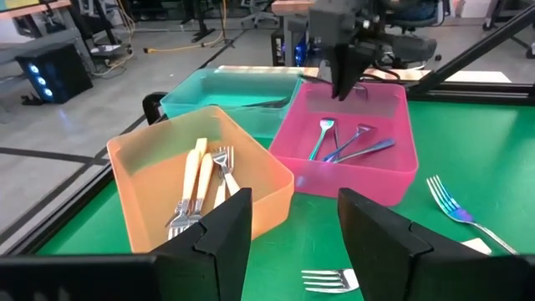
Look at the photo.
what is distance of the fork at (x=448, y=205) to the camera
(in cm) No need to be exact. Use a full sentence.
The image puts the fork at (x=448, y=205) at a depth of 34 centimetres.
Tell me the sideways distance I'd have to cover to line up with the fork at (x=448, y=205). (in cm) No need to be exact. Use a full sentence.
The left-right offset of the fork at (x=448, y=205) with respect to the end effector is 22 centimetres to the right.
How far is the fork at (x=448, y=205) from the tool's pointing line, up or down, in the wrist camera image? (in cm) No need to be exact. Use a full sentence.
Aligning the fingers with the fork at (x=448, y=205), as seen in the wrist camera, takes a vertical move of 12 centimetres down.
